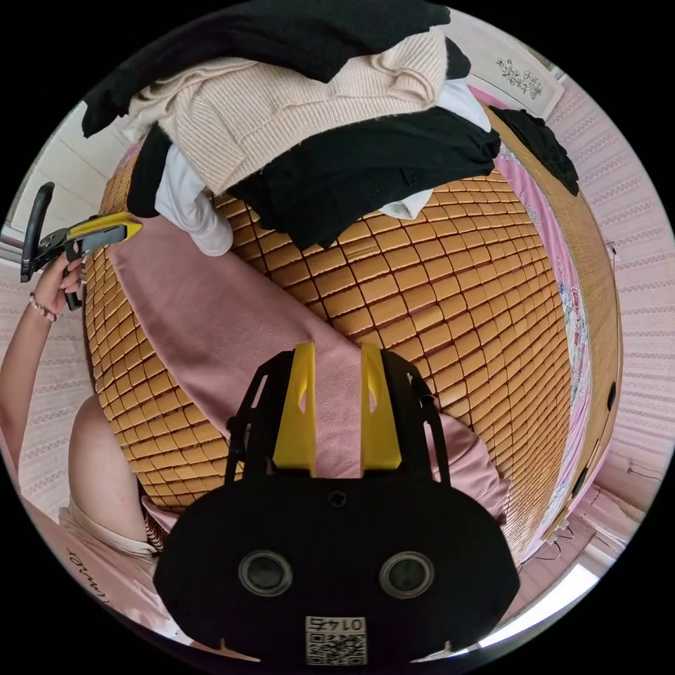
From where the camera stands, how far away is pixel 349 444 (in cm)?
18.1

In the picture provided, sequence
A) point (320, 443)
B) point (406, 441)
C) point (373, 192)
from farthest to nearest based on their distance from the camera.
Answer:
point (320, 443) > point (373, 192) > point (406, 441)

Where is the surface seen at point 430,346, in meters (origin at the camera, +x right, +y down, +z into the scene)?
(0.094, 0.002, 0.189)

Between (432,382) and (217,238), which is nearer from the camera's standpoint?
(217,238)

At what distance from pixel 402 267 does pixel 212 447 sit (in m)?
0.28

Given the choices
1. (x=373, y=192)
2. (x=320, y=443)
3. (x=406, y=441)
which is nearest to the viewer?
(x=406, y=441)

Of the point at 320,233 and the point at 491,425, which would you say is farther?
the point at 491,425

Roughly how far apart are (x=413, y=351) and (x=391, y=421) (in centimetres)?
13.0

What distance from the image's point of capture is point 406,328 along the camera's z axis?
0.19m

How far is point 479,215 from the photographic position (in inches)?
7.73

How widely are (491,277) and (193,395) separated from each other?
36.4 centimetres

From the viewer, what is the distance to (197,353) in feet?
0.53

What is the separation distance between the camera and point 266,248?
0.18m

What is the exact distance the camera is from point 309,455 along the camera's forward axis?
6.1 centimetres

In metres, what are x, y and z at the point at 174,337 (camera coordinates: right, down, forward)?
(-0.167, -0.008, 0.159)

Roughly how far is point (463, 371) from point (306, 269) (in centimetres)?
19.8

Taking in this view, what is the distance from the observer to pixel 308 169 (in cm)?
9.4

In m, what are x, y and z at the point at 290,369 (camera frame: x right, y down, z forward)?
(-0.024, 0.012, 0.095)

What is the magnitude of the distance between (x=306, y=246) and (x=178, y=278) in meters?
0.14

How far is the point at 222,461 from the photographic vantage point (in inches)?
6.80

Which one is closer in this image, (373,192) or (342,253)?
(373,192)

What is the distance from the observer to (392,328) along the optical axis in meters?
0.19

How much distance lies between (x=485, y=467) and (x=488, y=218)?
0.34 metres
